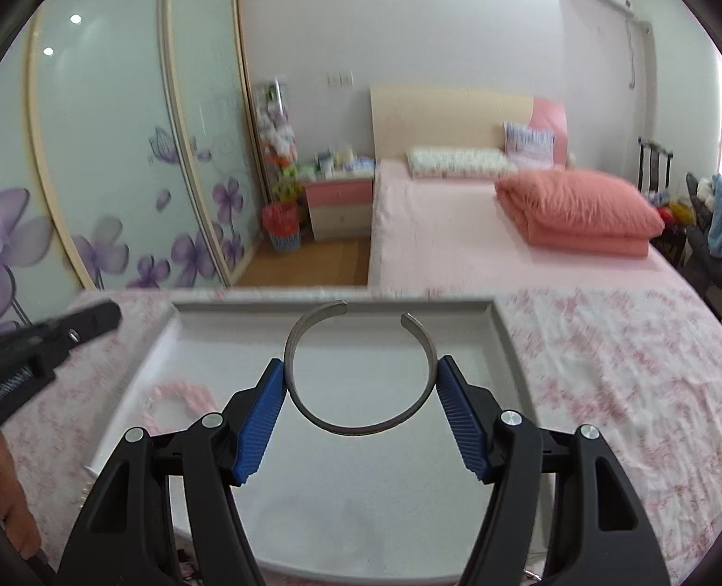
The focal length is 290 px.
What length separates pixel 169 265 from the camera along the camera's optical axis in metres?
1.138

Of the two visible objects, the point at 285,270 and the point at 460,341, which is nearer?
the point at 460,341

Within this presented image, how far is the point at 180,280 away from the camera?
4.004 feet

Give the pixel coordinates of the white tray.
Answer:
[498,329]

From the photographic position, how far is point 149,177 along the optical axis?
3.105 ft

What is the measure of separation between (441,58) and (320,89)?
887 millimetres

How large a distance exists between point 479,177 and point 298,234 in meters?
1.222

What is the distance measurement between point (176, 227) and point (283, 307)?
1.278 m

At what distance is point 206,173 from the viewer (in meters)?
1.346

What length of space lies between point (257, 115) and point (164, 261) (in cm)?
120.0

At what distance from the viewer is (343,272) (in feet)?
5.492

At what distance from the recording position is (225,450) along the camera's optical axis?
0.216ft

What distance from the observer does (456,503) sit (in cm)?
13.3

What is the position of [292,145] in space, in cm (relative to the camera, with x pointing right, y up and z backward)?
(-47.8, 102.7, -178.6)

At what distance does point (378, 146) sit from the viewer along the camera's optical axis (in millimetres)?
1815

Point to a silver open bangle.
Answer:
(358,420)

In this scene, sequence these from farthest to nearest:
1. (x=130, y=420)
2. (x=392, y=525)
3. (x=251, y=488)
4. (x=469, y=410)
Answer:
1. (x=130, y=420)
2. (x=251, y=488)
3. (x=392, y=525)
4. (x=469, y=410)

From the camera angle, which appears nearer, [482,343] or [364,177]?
[482,343]

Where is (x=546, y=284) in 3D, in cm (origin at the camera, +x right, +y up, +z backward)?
(57.4, 2.4, -75.7)
